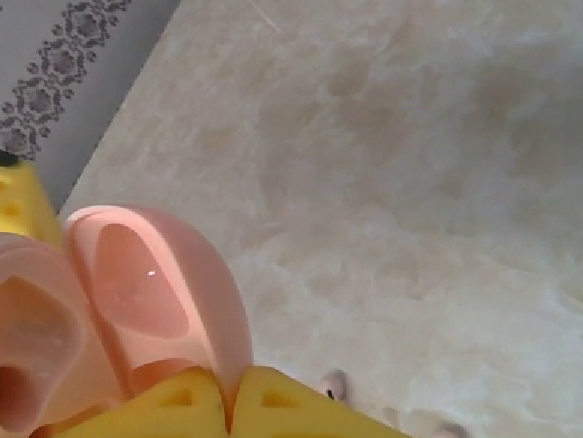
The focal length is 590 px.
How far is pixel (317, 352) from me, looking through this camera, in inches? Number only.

15.3

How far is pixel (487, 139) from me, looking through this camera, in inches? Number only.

15.1

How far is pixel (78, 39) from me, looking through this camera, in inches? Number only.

29.1

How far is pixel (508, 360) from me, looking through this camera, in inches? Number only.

12.5

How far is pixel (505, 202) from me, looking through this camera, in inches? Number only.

14.1

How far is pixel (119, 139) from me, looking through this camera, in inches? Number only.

26.9

